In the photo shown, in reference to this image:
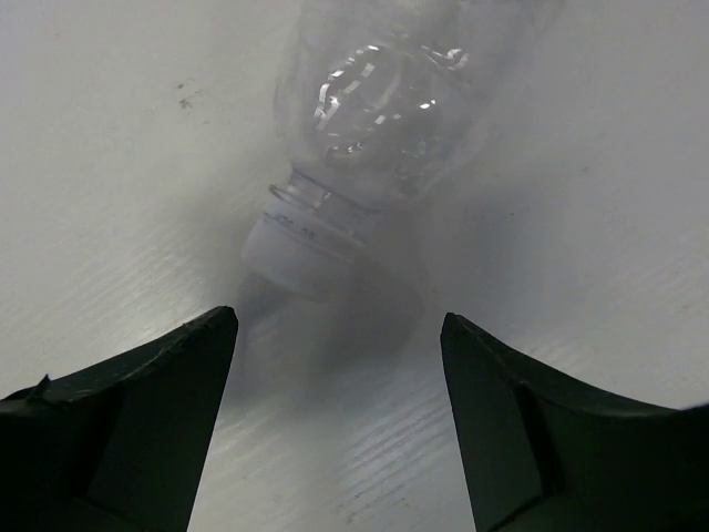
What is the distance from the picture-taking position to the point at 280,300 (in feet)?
0.518

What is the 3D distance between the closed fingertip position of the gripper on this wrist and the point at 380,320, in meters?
0.020

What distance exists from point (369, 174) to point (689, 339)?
0.144 metres

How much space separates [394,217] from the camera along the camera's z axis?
157 mm

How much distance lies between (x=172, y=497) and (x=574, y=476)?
0.288 ft

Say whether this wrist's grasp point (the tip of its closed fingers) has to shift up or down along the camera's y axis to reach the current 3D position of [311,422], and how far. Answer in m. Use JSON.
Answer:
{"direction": "down", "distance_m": 0.041}

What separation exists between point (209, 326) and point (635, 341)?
0.160m

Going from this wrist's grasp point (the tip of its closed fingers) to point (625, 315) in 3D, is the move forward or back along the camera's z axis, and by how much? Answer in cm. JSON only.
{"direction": "forward", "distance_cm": 1.9}

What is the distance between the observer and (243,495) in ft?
0.546

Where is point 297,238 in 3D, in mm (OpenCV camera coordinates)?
(-19, -10, 143)

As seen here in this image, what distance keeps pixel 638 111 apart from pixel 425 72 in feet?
0.267

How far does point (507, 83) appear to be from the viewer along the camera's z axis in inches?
6.07

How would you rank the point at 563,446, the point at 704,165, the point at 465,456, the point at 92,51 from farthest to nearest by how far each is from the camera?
the point at 704,165
the point at 92,51
the point at 465,456
the point at 563,446

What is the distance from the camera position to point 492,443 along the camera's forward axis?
0.312ft

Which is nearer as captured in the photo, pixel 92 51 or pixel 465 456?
pixel 465 456

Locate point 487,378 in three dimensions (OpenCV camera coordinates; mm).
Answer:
(30, 25, 98)

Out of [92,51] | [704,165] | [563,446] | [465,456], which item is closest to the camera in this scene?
[563,446]

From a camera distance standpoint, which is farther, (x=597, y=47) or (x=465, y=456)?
(x=597, y=47)

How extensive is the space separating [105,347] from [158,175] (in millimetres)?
65

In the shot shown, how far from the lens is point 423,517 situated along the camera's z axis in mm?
173

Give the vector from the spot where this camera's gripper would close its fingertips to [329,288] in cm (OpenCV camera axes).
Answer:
(-0.3, -1.0, 0.6)

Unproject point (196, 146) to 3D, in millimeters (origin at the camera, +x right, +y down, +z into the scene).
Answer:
(-54, -42, 149)

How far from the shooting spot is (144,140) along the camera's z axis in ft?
0.484

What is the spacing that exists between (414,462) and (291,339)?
6.9 centimetres

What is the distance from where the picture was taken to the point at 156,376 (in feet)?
0.305

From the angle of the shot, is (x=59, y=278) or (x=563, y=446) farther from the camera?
(x=59, y=278)

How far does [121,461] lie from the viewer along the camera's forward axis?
0.260 feet
